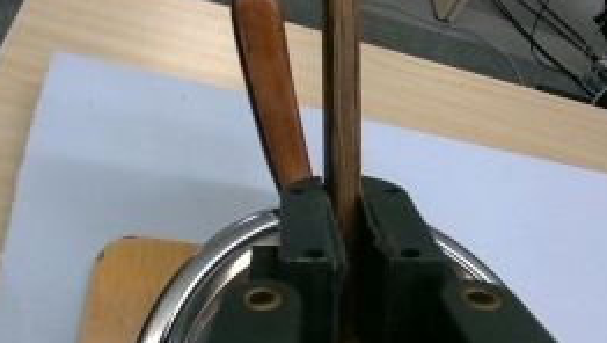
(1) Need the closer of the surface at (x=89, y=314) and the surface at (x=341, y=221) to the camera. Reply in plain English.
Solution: Comparing how far the surface at (x=89, y=314) and the surface at (x=341, y=221) are from the camera, the nearer is the surface at (x=341, y=221).
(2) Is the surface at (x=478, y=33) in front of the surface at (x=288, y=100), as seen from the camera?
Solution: no
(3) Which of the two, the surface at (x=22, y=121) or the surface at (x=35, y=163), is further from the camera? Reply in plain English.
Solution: Of the surface at (x=22, y=121) and the surface at (x=35, y=163), the one farther from the camera is the surface at (x=22, y=121).
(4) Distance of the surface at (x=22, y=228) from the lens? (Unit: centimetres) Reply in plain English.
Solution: The camera is separated from the surface at (x=22, y=228) by 18.1 cm.
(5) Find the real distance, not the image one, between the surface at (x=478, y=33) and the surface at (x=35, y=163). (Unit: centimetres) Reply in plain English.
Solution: The surface at (x=478, y=33) and the surface at (x=35, y=163) are 182.6 cm apart.
